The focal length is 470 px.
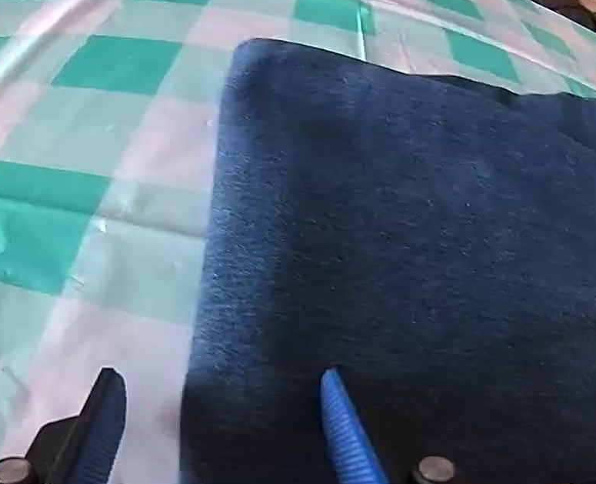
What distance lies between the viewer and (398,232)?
16.1 centimetres

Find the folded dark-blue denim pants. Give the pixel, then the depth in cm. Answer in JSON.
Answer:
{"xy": [418, 250], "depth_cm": 15.9}

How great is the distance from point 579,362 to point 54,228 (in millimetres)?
197

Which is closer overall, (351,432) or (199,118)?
(351,432)

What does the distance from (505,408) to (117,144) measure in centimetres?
17.8

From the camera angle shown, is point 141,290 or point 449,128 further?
point 449,128

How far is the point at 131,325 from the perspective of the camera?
0.140 meters

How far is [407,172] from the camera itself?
0.180 m

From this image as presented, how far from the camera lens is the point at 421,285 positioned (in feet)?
0.495

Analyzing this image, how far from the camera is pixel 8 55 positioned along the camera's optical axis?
0.223 meters

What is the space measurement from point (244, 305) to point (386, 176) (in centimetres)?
7.7

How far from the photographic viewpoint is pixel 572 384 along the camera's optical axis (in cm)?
14.1

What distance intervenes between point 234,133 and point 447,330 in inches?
4.07

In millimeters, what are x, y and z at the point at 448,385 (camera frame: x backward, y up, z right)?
(-132, -41, 46)

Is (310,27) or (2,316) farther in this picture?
(310,27)

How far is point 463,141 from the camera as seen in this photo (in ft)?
0.651

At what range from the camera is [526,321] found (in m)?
0.153

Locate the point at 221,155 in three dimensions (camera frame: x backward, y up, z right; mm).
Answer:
(-171, 32, -28)
